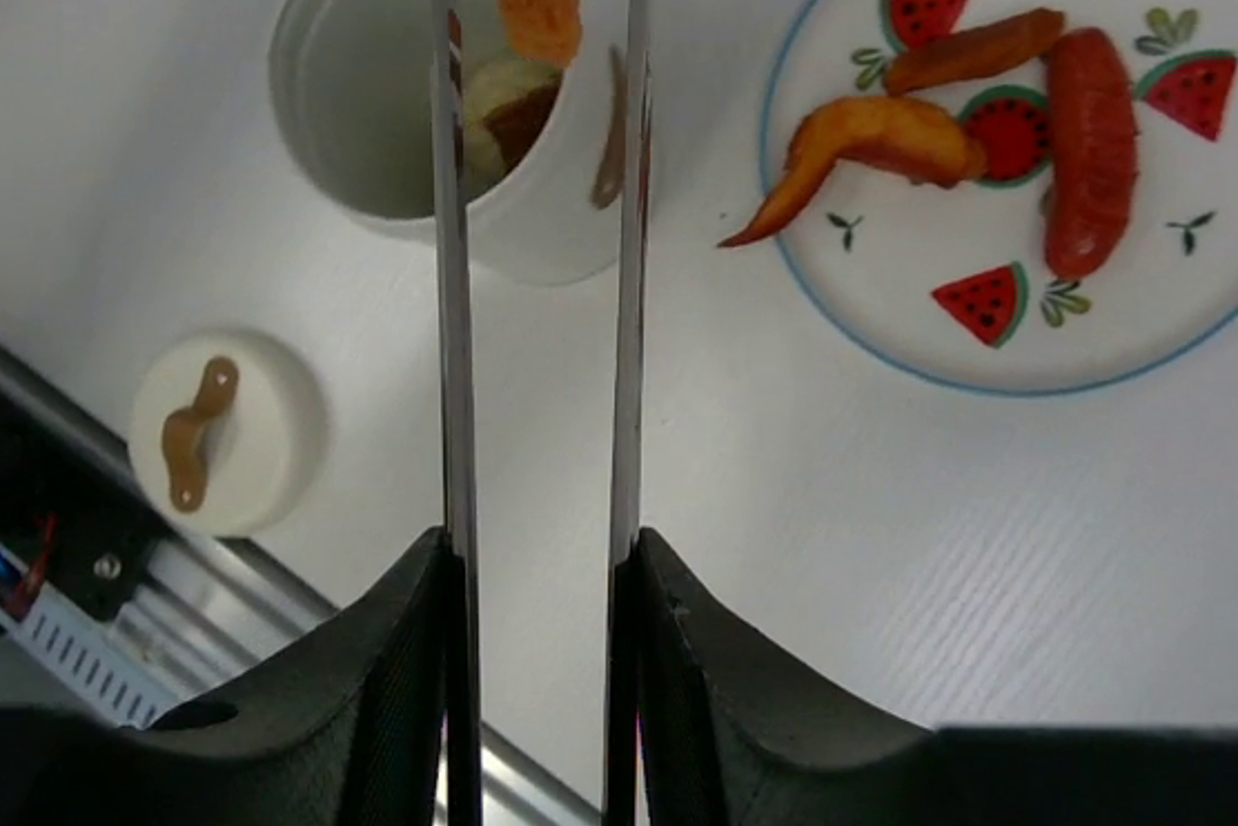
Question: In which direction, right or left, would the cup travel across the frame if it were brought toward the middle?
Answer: Right.

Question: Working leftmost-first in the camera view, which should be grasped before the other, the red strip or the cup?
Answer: The cup.

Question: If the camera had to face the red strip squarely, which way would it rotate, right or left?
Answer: Right.

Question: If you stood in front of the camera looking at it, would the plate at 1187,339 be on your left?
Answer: Yes.

